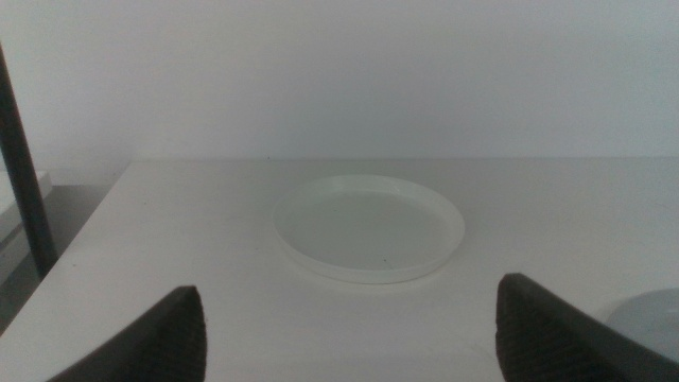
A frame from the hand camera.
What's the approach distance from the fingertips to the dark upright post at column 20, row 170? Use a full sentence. The approach depth from the fingertips to the dark upright post at column 20, row 170 is about 27.7 cm.
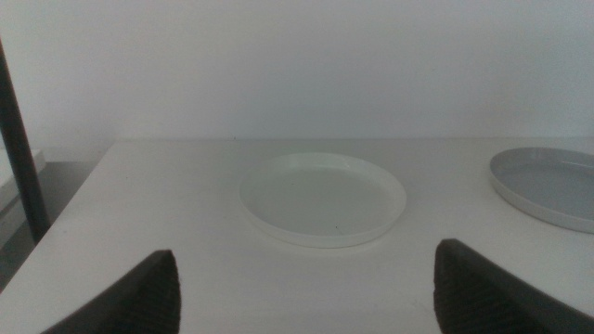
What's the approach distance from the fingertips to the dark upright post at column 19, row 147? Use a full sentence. The approach depth from the fingertips to the dark upright post at column 19, row 147 is about 27.8 cm.
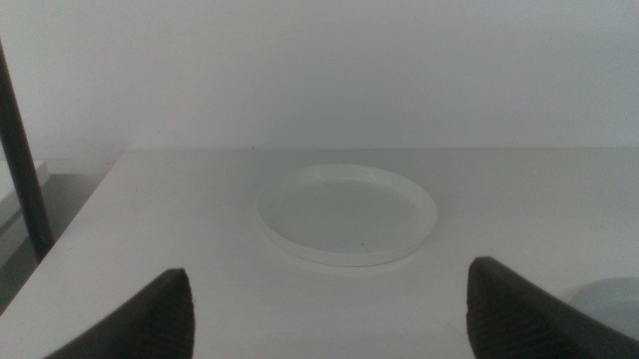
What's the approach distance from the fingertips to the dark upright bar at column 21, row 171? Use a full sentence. The approach depth from the fingertips to the dark upright bar at column 21, row 171 is about 27.9 cm.
